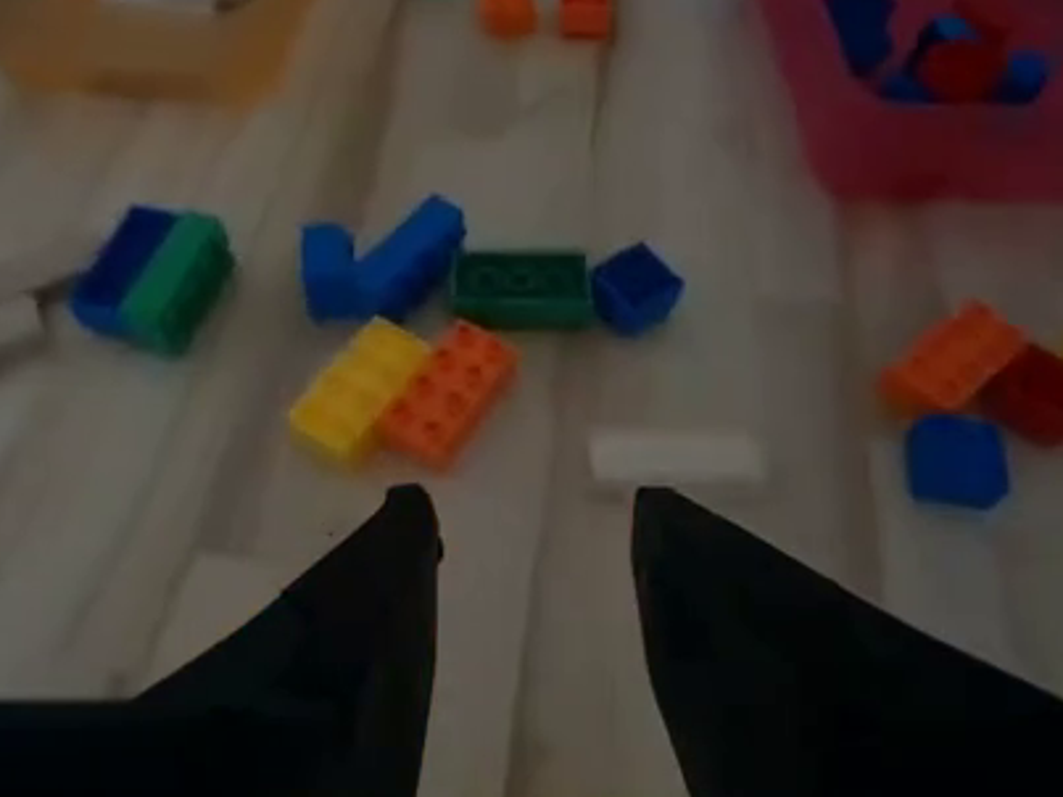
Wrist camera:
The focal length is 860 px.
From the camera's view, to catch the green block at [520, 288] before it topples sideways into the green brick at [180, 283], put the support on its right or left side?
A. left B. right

A

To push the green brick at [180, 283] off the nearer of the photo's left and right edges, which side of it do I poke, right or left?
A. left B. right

B

